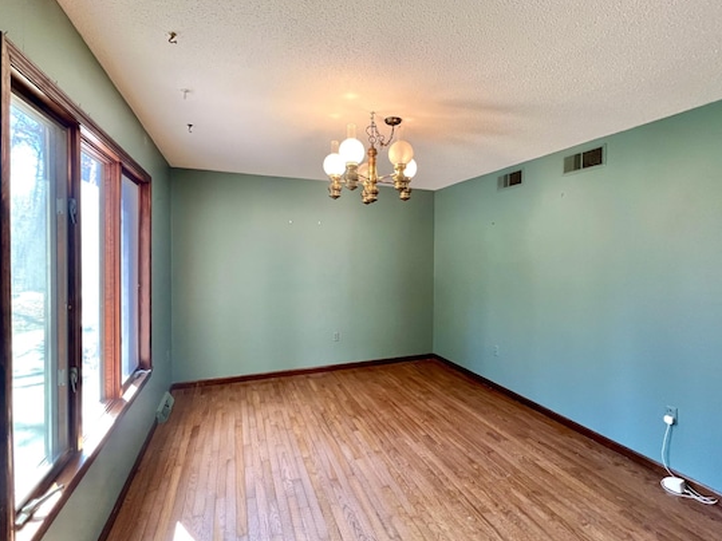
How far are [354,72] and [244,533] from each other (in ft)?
8.37

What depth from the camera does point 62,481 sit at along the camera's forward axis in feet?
4.84

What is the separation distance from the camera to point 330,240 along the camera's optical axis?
14.9ft

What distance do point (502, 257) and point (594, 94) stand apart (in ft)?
6.79

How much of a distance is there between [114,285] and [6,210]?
1406 millimetres

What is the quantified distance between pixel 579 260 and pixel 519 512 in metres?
2.06

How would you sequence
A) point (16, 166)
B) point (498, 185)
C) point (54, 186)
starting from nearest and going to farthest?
point (16, 166) → point (54, 186) → point (498, 185)

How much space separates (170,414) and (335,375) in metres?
1.84

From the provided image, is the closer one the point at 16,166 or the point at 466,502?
the point at 16,166

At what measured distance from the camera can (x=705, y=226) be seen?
7.28 feet

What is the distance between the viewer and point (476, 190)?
4.27 metres

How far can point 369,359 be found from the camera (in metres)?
4.82

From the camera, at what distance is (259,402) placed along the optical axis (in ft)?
12.0

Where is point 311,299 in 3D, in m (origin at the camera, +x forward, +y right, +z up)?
(4.49, -0.63, -0.36)

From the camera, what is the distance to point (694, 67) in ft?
5.67

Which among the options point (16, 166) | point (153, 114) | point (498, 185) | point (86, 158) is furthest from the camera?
point (498, 185)

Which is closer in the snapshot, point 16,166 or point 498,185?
point 16,166

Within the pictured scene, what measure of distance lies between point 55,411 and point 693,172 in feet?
12.7

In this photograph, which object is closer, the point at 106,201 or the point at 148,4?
the point at 148,4

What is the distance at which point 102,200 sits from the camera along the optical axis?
219 cm

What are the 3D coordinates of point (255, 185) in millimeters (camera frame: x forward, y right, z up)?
(4193, -1273, 1031)

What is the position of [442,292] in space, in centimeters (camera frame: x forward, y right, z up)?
(494, 117, -31)

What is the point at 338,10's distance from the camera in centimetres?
135
